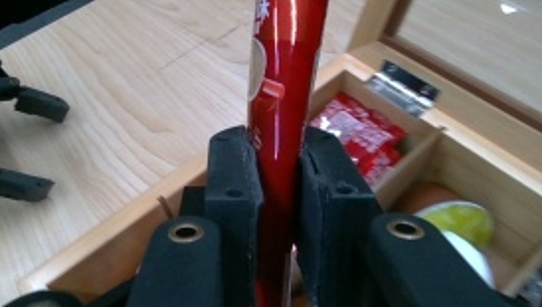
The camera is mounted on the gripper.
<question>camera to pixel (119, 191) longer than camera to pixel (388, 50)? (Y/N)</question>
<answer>Y.</answer>
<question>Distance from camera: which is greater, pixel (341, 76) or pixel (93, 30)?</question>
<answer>Pixel (93, 30).</answer>
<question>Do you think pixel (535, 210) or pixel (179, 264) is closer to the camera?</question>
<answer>Pixel (179, 264).</answer>
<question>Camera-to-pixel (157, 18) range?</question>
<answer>Around 17.0 inches.</answer>
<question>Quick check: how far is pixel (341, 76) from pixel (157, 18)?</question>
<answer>Around 9.7 inches.</answer>
